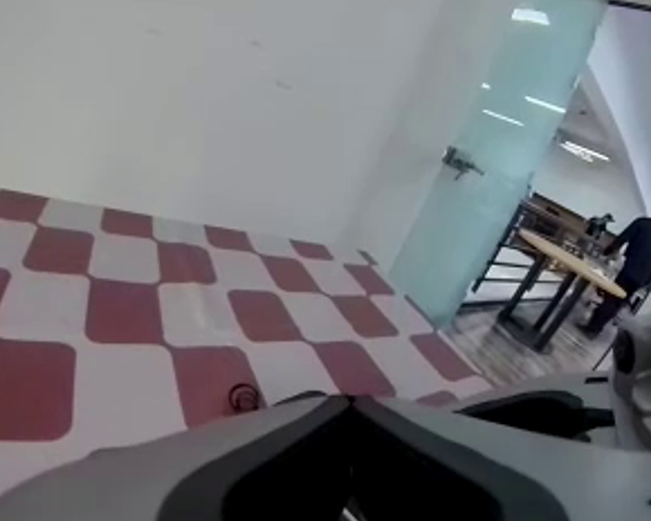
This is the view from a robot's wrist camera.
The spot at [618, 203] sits three hundred fifty-five centimetres from the camera.
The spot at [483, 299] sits two hundred sixty-six centimetres from the camera.
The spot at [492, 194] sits one hundred fifty-nine centimetres from the camera.
